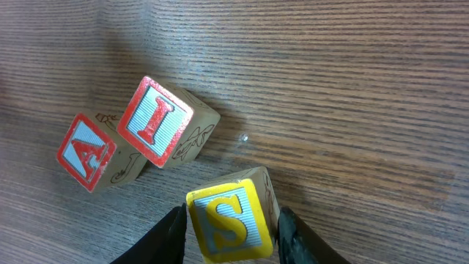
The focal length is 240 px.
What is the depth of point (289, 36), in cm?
11.2
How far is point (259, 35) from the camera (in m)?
0.117
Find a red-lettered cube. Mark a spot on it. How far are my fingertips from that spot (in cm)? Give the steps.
Where the fingertips would meet: pixel (231, 218), depth: about 9.5 cm
Red-lettered cube: pixel (168, 122), depth: about 9.9 cm
Ahead = object depth - fingertip depth = 9.9 - 9.5 = 0.4 cm
Right of the fingertips: about -2.6 cm
Down from the fingertips: about -3.9 cm
Total distance = sqrt(ahead^2 + right^2 + down^2) = sqrt(0.4^2 + (-2.6)^2 + (-3.9)^2) = 4.7 cm
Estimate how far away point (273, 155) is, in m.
0.115
